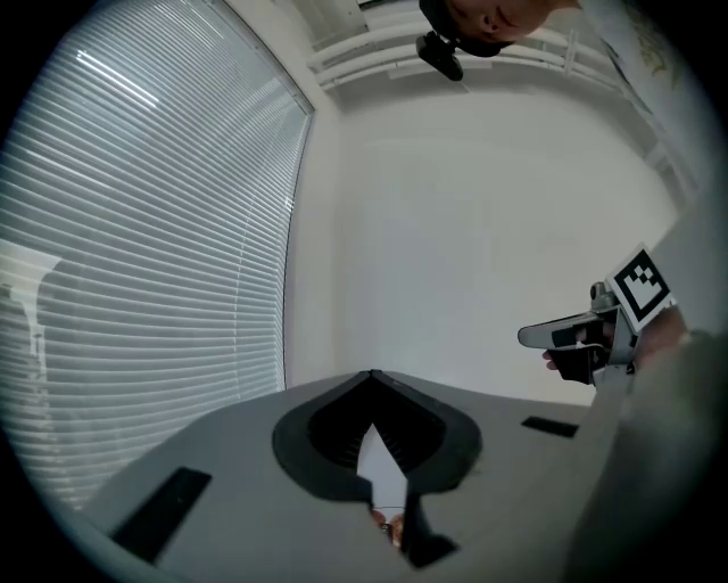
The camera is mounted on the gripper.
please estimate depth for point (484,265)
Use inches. About 23 in.
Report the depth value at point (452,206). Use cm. About 67 cm.
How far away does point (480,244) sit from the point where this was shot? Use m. About 0.61 m.
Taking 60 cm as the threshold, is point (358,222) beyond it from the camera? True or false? True.
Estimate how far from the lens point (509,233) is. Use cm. About 57 cm.
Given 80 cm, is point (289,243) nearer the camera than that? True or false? True.
